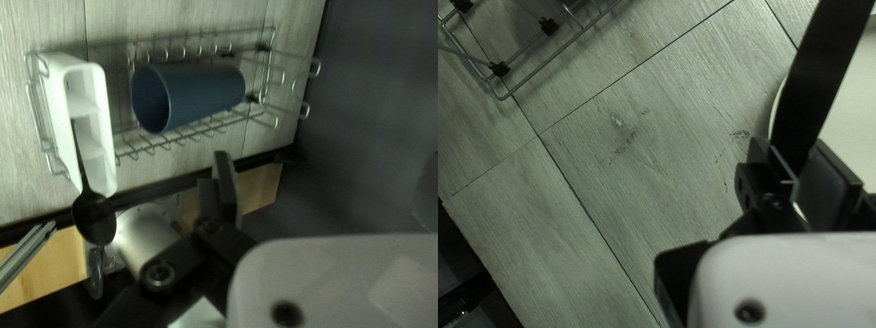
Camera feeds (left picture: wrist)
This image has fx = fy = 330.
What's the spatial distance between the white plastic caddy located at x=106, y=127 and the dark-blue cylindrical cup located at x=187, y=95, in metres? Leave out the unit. 0.109
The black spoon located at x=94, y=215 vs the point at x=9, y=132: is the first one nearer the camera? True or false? true
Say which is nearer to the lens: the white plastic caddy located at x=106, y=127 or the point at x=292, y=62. white plastic caddy located at x=106, y=127
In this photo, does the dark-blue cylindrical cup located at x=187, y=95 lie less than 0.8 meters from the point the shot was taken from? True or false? true
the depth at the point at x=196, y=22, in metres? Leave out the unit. 0.472
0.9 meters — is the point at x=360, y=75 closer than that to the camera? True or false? true
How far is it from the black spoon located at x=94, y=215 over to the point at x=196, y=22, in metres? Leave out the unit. 0.314
